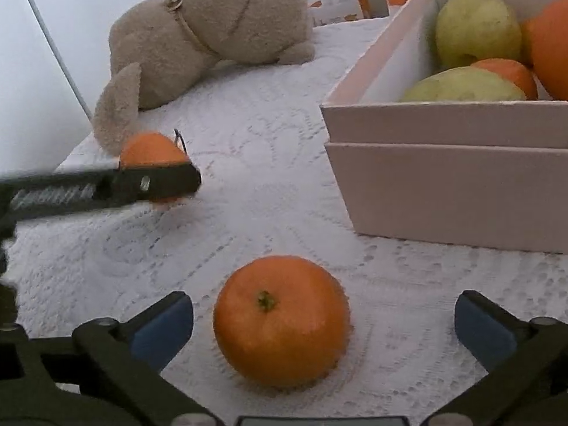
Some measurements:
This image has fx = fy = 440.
**Question:** When painting this scene from back to front, would the orange @ 281,320 be painted before the guavas?
**Answer:** no

**Question:** Would moving the gripper leftward in the image take it from the guavas toward the orange @ 281,320?
**Answer:** yes

**Question:** If a robot asked for the leftmost of the plush rabbit and the guavas picked the plush rabbit, did it make a mistake?
**Answer:** no

**Question:** If the two objects were slid sideways until they lined up along the camera's line of sight, which would block the other from view, the orange @ 281,320 or the plush rabbit?
**Answer:** the orange

**Question:** If a depth map placed the plush rabbit at the distance where the guavas really is, would the mapped distance for the plush rabbit be too low or too high?
**Answer:** too low

